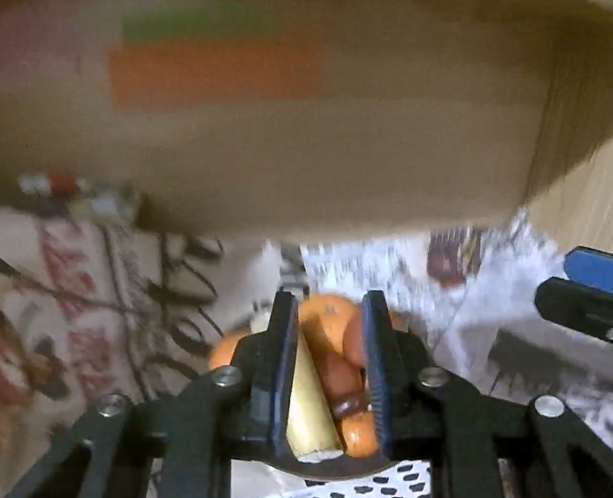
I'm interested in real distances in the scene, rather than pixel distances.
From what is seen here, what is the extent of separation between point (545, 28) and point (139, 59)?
0.467 meters

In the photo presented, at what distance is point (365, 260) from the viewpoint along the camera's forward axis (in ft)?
1.527

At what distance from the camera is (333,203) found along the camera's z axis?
0.430 metres

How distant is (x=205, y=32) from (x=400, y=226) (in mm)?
319

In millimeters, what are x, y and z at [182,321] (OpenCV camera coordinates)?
(-117, 70, 347)

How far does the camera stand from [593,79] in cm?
32.7

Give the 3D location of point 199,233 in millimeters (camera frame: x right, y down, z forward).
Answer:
(-116, -16, 409)

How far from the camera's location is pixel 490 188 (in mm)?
472

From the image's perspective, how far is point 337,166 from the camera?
40.6 centimetres

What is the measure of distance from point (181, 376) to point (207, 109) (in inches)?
9.67

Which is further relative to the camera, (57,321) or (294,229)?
(294,229)

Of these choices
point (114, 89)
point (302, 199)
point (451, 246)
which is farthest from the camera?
point (451, 246)

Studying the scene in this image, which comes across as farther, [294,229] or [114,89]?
[294,229]

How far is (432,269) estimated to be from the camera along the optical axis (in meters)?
0.479

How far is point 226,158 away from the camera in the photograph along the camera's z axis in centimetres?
37.1

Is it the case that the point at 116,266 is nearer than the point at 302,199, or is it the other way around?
the point at 116,266

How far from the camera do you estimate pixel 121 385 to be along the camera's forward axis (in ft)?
0.980

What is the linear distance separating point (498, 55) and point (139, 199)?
429 mm

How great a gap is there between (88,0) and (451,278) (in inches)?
20.01

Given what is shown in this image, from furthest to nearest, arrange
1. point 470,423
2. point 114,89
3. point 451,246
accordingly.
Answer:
point 451,246, point 114,89, point 470,423

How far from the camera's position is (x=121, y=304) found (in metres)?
0.288

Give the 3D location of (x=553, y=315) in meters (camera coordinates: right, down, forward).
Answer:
(0.098, 0.030, 0.130)

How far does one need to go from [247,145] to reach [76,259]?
0.198m
